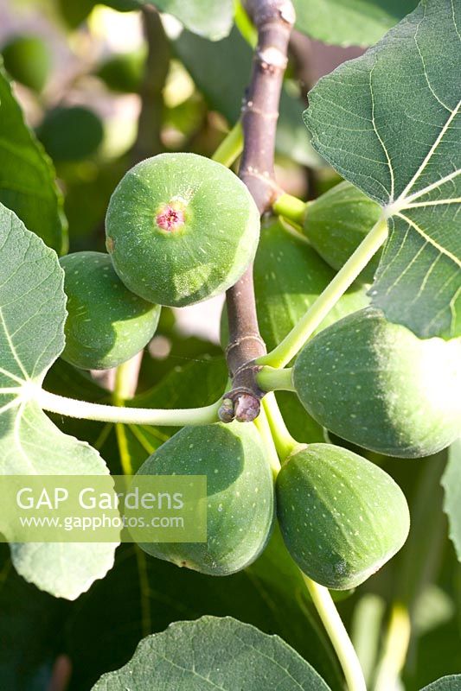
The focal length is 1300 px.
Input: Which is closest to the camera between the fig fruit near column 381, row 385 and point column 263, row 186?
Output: Closer: the fig fruit near column 381, row 385
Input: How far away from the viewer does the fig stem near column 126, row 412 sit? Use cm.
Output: I'd estimate 38.4 cm.
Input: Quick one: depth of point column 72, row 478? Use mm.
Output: Maybe 367 mm.
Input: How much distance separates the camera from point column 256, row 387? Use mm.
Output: Looks like 387 mm.
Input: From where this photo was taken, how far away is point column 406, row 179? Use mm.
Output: It's about 393 mm away.
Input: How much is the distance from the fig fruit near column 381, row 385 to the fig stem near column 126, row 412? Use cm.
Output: Roughly 8.0 cm.
